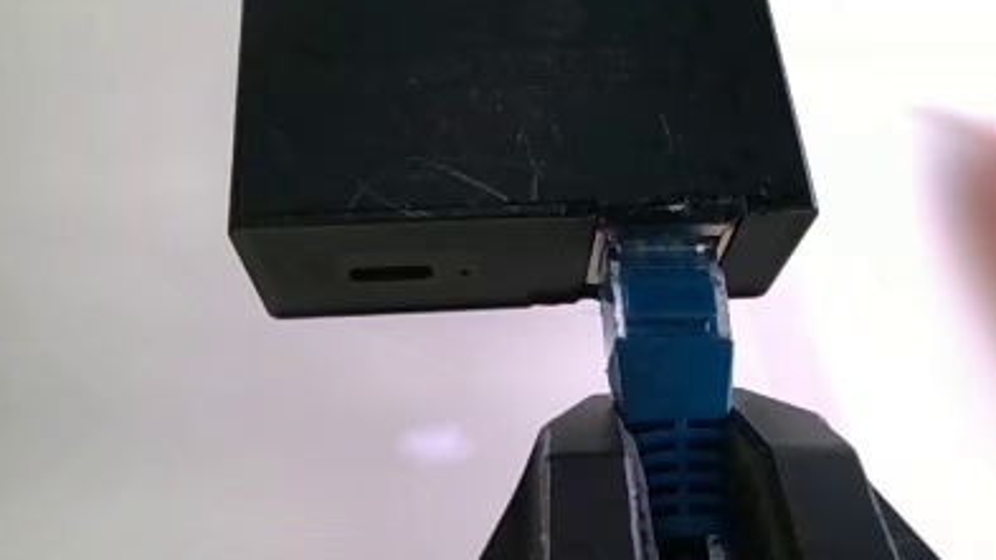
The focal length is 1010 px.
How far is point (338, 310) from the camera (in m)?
0.105
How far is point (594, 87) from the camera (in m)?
0.098
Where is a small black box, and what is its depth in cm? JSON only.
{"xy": [508, 87], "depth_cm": 9.7}
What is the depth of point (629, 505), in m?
0.075
